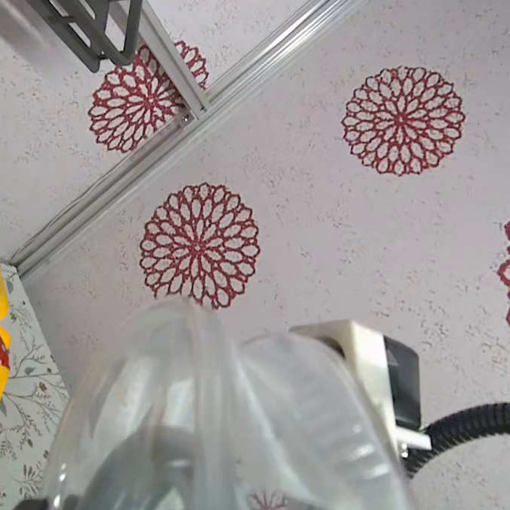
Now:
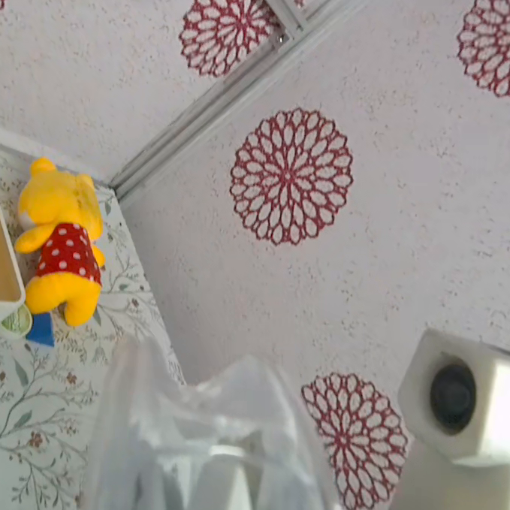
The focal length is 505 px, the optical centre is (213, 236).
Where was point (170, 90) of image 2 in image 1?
[77, 165]
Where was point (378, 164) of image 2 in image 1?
[282, 234]
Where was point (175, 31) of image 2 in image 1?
[84, 107]
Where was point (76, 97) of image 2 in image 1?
out of view
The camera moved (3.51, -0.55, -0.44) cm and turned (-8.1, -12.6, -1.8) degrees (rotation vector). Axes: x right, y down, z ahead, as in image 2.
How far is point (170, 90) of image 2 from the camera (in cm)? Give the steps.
Same point in image 1: (77, 165)
Lens distortion: small, but non-square pixels can throw off triangulation
Depth by eye ~ 81.6 cm
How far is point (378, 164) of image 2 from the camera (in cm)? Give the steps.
Same point in image 1: (282, 234)
Lens distortion: small
Corrected for the turn = (282, 234) rotated by (8.1, 12.6, 1.8) degrees = (403, 164)
Shift in x = 403 - 378 = 25 px
Pixels from centre = 403 - 213 = 190 px
Depth = (focal length * move right - pixels from centre * move ahead) / shift = (505 * 3.51 - 190 * (-0.44)) / 25 = (1772.55 - (-83.6)) / 25 = 1856.15 / 25 = 74.2 cm
